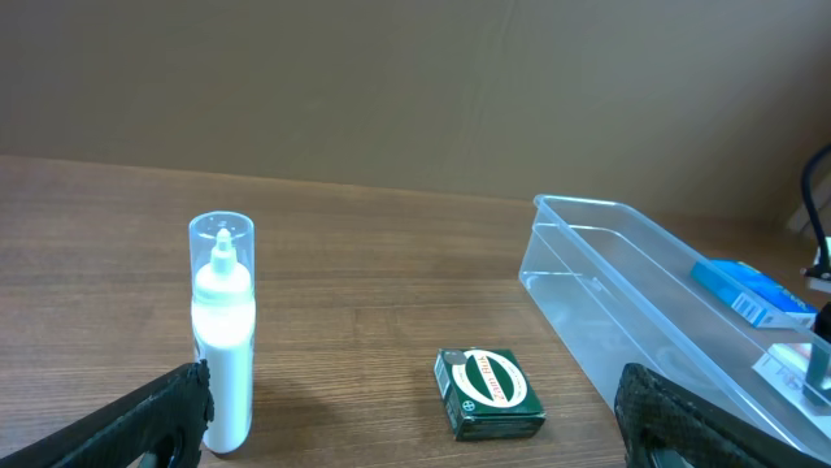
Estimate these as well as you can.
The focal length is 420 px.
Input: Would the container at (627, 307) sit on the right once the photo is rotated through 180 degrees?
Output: no
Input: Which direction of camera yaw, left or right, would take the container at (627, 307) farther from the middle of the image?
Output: left
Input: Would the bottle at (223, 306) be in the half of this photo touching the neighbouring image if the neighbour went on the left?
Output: yes
